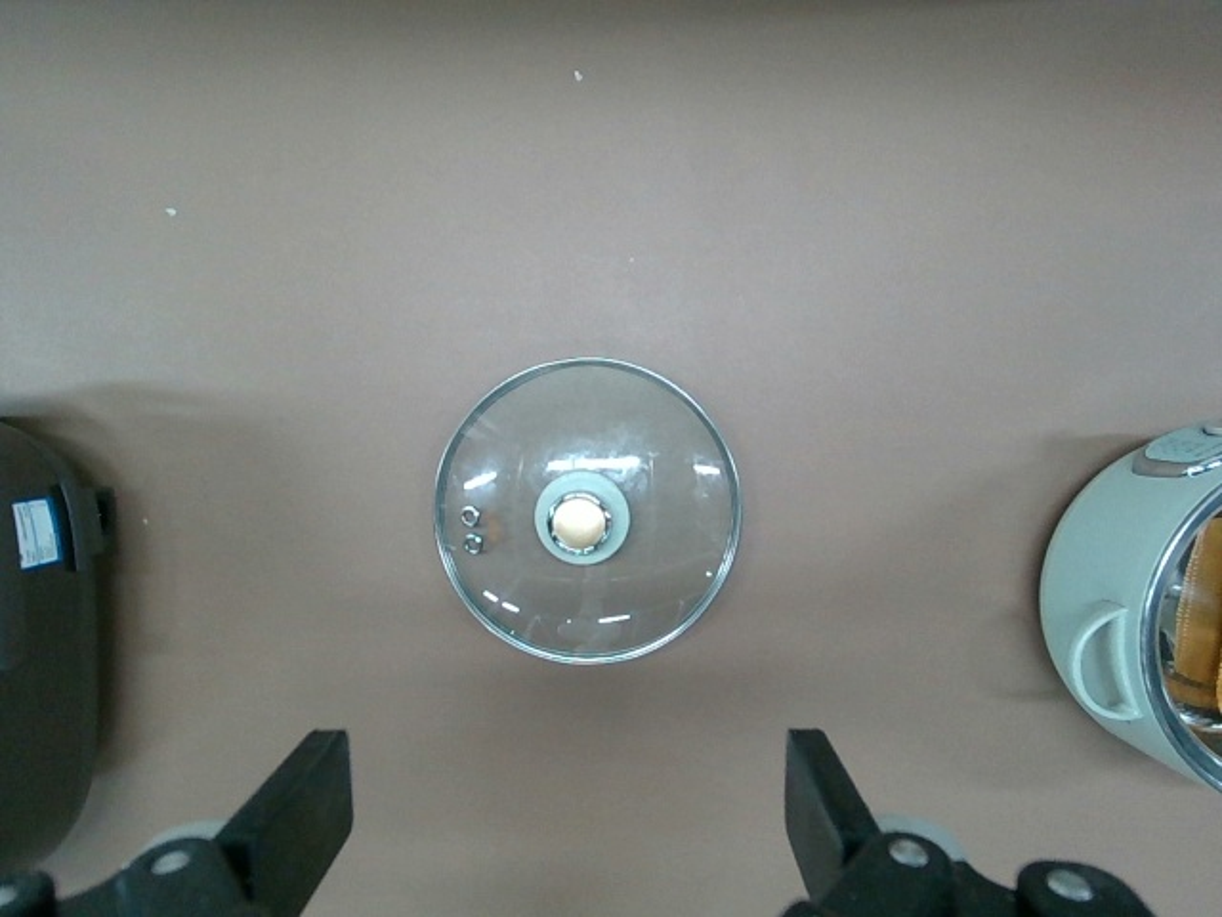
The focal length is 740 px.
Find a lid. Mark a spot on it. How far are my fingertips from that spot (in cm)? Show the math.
Where the fingertips would meet: pixel (570, 746), depth ≈ 16.4 cm
Lid: pixel (592, 516), depth ≈ 53.7 cm
Forward = object depth - fingertip depth = 53.7 - 16.4 = 37.3 cm
Right of the fingertips ≈ -0.7 cm
Down from the fingertips ≈ -2.6 cm
Straight-line distance = √(forward² + right² + down²) = √(37.3² + (-0.7)² + (-2.6)²) = 37.4 cm
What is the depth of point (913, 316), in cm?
56.9
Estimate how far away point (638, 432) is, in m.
0.579
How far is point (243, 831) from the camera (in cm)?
11.5
